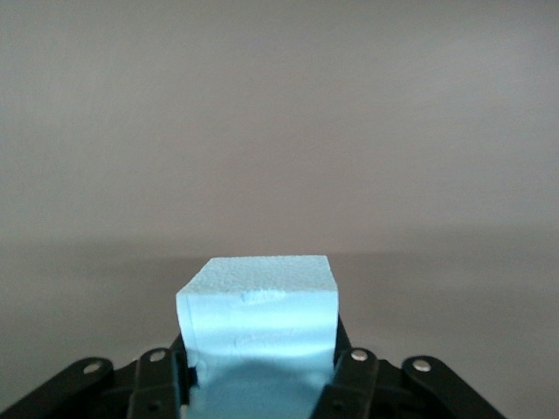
farther from lens, the point at 9,266 or the blue block at 260,319 - the point at 9,266
3D distance between the blue block at 260,319 and the point at 516,303 - 11.4in
less depth (the point at 293,73 vs the point at 341,367) - the point at 341,367
est. distance the point at 410,264 to the point at 9,266 - 13.8in
the point at 293,73–the point at 8,227 distance - 10.8in
camera depth of the point at 410,264 - 11.6in
true distance the point at 341,367 to the point at 307,65 - 9.1in
